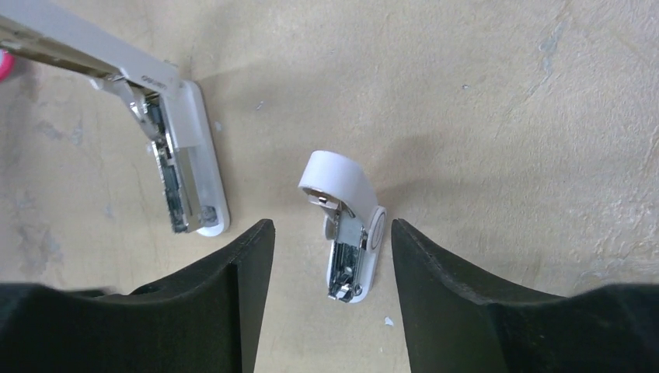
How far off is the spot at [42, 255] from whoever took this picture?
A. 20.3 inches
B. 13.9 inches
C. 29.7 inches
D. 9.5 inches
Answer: B
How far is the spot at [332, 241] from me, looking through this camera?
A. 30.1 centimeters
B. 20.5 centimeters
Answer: B
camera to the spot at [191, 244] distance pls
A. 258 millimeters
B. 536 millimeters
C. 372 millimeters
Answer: A
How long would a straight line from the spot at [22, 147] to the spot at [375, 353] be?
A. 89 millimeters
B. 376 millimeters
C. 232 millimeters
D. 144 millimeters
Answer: B
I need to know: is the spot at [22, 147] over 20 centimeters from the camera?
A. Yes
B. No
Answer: A
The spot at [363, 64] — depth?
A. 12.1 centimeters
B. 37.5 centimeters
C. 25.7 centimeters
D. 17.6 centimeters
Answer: D
